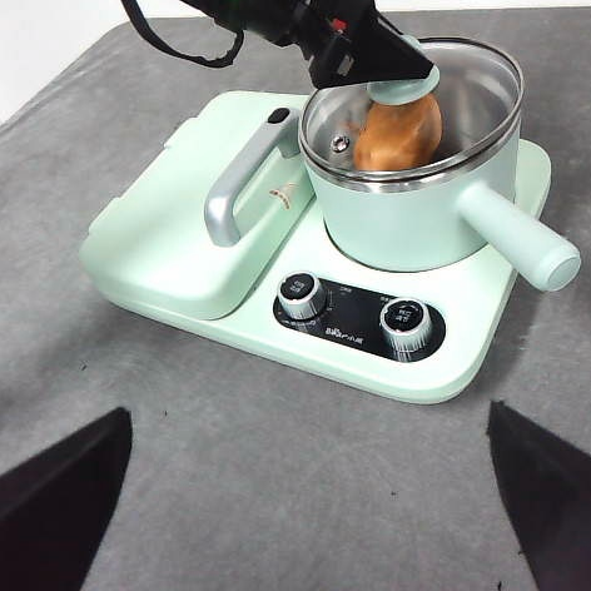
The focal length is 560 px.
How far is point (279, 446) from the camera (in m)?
0.43
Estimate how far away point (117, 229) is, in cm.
50.3
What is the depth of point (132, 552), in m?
0.41
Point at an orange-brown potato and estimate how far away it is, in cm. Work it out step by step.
Pixel: (401, 137)
Opposite edges: (357, 141), (442, 127)
Size in pixels = sqrt((442 - 357)^2 + (141 - 127)^2) = 86 px
True size: about 6.8 cm
Distance from the camera = focal length * true size / size in pixels = 560 * 6.8 / 86 = 44.3 cm
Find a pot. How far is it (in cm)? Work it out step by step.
Pixel: (422, 218)
Opposite edges: (325, 217), (516, 156)
Size in pixels = sqrt((516 - 325)^2 + (217 - 156)^2) = 201 px
True size: about 14.1 cm
Distance from the camera = focal length * true size / size in pixels = 560 * 14.1 / 201 = 39.3 cm
